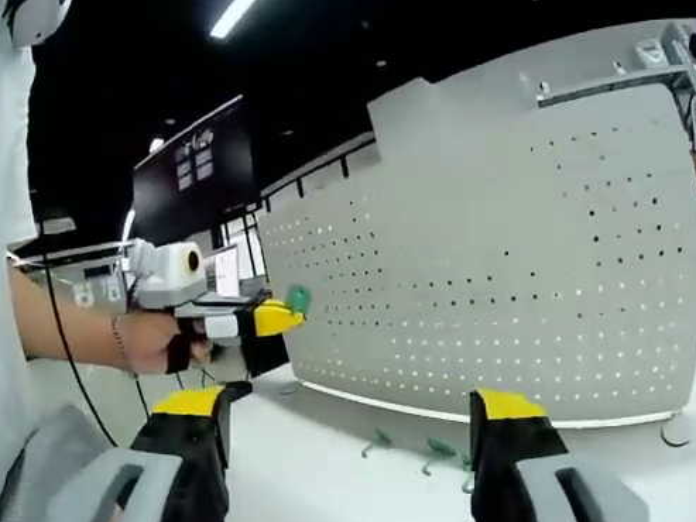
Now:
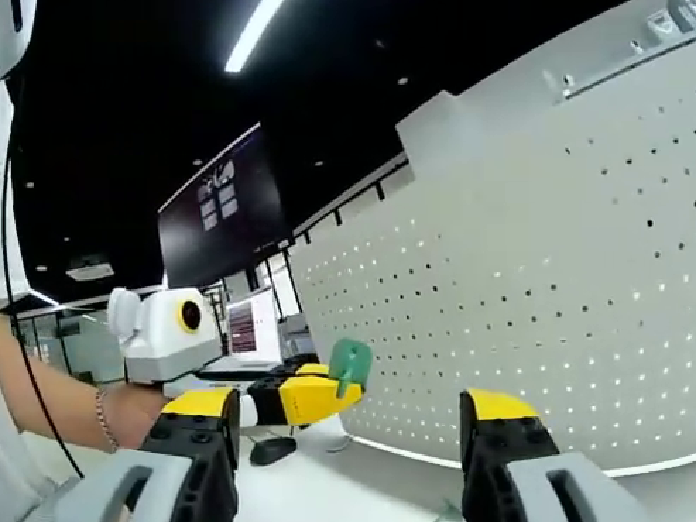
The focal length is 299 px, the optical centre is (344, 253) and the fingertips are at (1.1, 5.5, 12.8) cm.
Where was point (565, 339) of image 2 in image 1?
[506, 320]
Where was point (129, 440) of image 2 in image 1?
[140, 352]
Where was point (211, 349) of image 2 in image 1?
[202, 286]
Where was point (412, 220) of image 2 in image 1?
[375, 199]
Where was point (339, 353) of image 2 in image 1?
[291, 293]
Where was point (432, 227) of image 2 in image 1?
[393, 208]
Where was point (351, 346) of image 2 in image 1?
[299, 288]
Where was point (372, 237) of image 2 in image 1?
[335, 212]
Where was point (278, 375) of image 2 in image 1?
[252, 304]
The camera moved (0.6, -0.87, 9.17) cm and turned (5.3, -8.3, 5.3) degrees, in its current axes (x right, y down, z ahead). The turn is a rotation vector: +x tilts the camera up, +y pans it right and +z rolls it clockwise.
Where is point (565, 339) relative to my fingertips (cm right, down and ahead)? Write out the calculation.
In image 1: (506, 320)
Lens distortion: too large to triangulate
Depth by eye ≈ 20.7 cm
Right of the camera ≈ 19.8 cm
Down from the camera ≈ 7.7 cm
Offset = (right, down, depth) - fingertips = (19.8, 7.7, 20.7) - (1.1, 5.5, 12.8) = (18.7, 2.2, 7.9) cm
Between the fingers? no
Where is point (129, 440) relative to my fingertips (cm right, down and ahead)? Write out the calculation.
In image 1: (140, 352)
Lens distortion: too large to triangulate
Depth by eye ≈ 15.0 cm
Right of the camera ≈ -16.6 cm
Down from the camera ≈ 14.5 cm
Offset = (right, down, depth) - fingertips = (-16.6, 14.5, 15.0) - (1.1, 5.5, 12.8) = (-17.7, 9.0, 2.2) cm
Between the fingers? no
